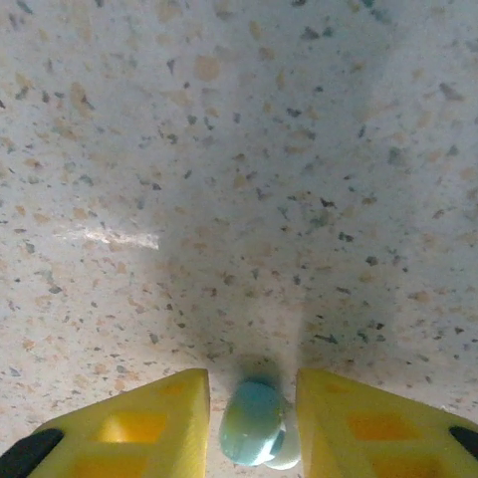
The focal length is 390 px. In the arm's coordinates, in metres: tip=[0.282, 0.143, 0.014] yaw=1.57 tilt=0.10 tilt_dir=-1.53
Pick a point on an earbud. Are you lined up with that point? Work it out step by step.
Earbud: at (253, 433)
Going straight down, the gripper lands at: (252, 387)
Gap right in the picture ≈ 0.001 m
Gap up in the picture ≈ -0.005 m
Picture right, in the arm's axes = (cos(yaw), sin(yaw)) = (cos(1.57), sin(1.57)) = (0.001, 1.000)
Picture up, in the arm's axes = (-sin(yaw), cos(yaw)) = (-1.000, 0.001)
Move = gap right × picture right + gap up × picture up = 0.001 × (0.001, 1.000) + (-0.005) × (-1.000, 0.001) = (0.005, 0.001) m
New position = tip + move = (0.282, 0.143) + (0.005, 0.001) = (0.287, 0.144) m
Length of the move = √(0.005² + 0.001²) = 0.005 m
Lined up (within 0.02 m)? 0.005 < 0.02, so yes
